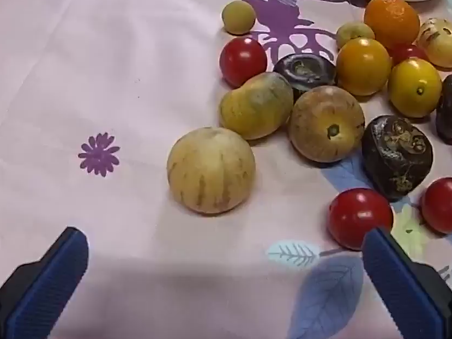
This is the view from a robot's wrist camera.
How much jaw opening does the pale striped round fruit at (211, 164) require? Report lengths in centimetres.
4.0 cm
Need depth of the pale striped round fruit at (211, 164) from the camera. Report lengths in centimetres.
14.5 cm
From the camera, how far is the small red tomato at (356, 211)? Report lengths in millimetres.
140 mm
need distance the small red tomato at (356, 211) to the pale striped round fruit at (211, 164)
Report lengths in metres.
0.069 m
